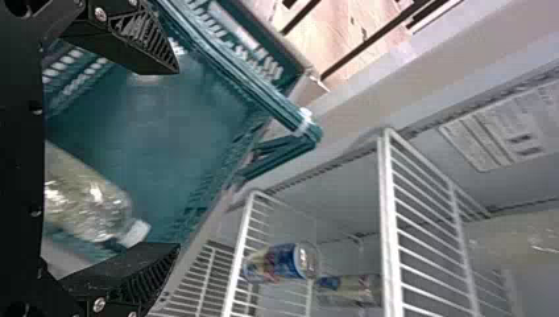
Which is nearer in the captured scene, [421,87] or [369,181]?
[421,87]

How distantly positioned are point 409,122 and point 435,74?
0.071 meters

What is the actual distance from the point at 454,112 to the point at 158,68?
0.303m

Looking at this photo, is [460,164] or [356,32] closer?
[460,164]

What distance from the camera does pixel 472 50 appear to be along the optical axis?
0.253 m

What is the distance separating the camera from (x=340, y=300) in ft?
1.642

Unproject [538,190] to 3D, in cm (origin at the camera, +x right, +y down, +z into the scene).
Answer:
(38.3, 5.1, 42.7)

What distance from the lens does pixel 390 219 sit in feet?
0.909

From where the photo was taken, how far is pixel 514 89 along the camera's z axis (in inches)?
11.03

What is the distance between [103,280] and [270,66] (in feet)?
1.072

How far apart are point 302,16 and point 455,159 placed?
999mm

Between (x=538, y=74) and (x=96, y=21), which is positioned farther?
(x=538, y=74)

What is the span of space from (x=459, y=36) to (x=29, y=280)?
309mm

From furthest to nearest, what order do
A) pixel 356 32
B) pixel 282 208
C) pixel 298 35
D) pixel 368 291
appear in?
pixel 356 32, pixel 298 35, pixel 282 208, pixel 368 291

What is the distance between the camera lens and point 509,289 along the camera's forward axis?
0.439m

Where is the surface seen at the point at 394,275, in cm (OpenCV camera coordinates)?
(9.7, 10.3, 24.9)

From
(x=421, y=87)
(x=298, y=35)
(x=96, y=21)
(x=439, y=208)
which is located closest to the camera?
(x=96, y=21)

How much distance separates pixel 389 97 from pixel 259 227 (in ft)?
1.168

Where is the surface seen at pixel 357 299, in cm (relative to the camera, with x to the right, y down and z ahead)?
(12.3, 23.7, 47.5)

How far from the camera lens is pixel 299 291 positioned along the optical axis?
582 millimetres

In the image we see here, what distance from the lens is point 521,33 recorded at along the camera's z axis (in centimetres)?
23.5

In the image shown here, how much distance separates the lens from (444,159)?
39.1 centimetres

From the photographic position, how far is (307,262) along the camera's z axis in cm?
39.4
